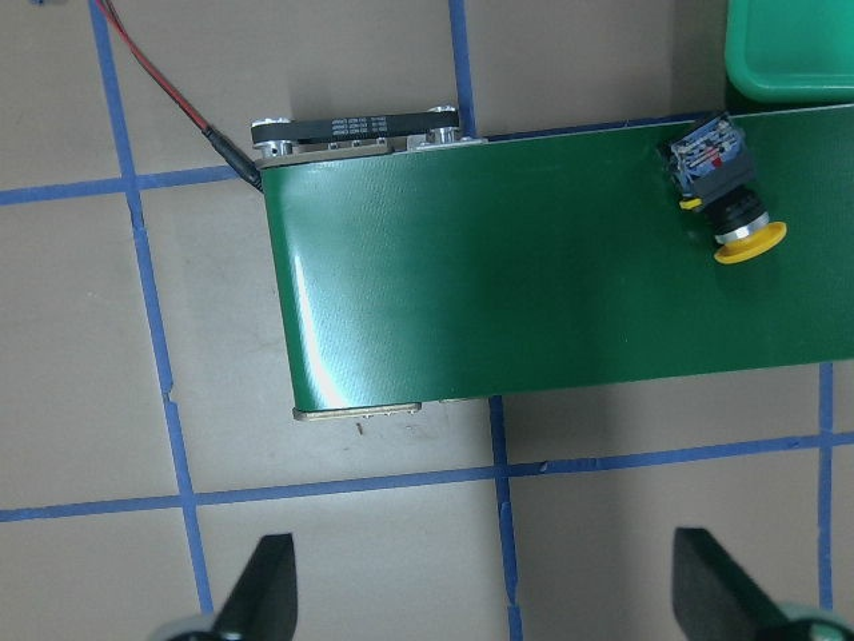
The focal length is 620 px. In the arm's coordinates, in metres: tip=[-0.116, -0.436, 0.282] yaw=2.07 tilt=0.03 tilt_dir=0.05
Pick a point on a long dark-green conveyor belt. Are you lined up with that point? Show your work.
Long dark-green conveyor belt: pixel (541, 263)
Spot straight below the gripper: (458, 368)
Offset right in the picture ~ 0.050 m
Offset up in the picture ~ 0.062 m
Picture right, in the arm's axes = (cos(yaw), sin(yaw)) = (cos(2.07), sin(2.07)) = (-0.479, 0.878)
Picture up, in the arm's axes = (-sin(yaw), cos(yaw)) = (-0.878, -0.479)
Move = offset right * picture right + offset up * picture up = 0.050 * (-0.479, 0.878) + 0.062 * (-0.878, -0.479) = (-0.078, 0.014) m
Target = tip + move = (-0.116, -0.436) + (-0.078, 0.014) = (-0.194, -0.422) m
Length of the move = sqrt((-0.078)**2 + 0.014**2) = 0.079 m
Lined up (within 0.02 m)? 0.079 >= 0.02, so no
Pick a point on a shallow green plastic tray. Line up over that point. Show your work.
Shallow green plastic tray: pixel (790, 47)
Spot straight below the gripper: (458, 368)
Offset right in the picture ~ 0.223 m
Offset up in the picture ~ 0.198 m
Picture right, in the arm's axes = (cos(yaw), sin(yaw)) = (cos(2.07), sin(2.07)) = (-0.479, 0.878)
Picture up, in the arm's axes = (-sin(yaw), cos(yaw)) = (-0.878, -0.479)
Move = offset right * picture right + offset up * picture up = 0.223 * (-0.479, 0.878) + 0.198 * (-0.878, -0.479) = (-0.281, 0.101) m
Target = tip + move = (-0.116, -0.436) + (-0.281, 0.101) = (-0.397, -0.335) m
Length of the move = sqrt((-0.281)**2 + 0.101**2) = 0.299 m
Lined up before the move (within 0.02 m)? 0.299 >= 0.02, so no
